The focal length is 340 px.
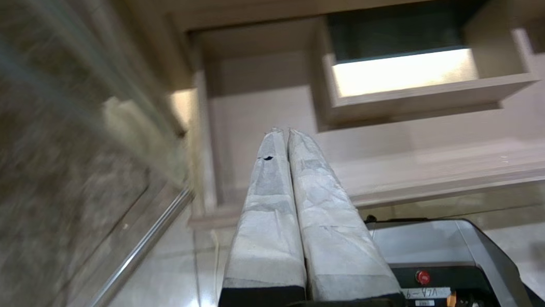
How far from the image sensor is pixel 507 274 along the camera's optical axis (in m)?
0.67

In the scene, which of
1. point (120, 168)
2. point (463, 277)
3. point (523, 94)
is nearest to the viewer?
point (463, 277)

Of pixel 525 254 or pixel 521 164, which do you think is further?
pixel 525 254

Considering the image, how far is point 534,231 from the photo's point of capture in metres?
0.89

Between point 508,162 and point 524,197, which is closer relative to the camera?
point 508,162

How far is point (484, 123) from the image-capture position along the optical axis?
2.422ft

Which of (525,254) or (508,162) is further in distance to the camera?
(525,254)

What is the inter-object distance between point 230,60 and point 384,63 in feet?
1.12

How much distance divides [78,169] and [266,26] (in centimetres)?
60.0

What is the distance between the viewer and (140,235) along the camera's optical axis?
32.36 inches

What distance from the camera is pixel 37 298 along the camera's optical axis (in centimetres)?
75.3

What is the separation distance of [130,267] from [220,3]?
2.116ft

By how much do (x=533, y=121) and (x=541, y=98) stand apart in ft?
0.18

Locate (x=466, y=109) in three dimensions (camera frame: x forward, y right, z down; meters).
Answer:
(0.732, 0.406, -0.091)

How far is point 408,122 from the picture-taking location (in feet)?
2.41

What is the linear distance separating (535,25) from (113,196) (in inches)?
40.75

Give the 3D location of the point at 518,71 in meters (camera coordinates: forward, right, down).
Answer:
(0.669, 0.465, -0.156)

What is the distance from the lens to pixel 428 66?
769 mm

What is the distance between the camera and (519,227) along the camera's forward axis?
2.925ft

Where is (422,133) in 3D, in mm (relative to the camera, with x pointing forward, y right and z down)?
(728, 312, -41)

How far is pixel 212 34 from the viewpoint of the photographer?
66.9 centimetres

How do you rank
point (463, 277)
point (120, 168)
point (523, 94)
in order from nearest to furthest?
point (463, 277) < point (523, 94) < point (120, 168)

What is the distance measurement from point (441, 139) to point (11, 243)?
103.2 cm
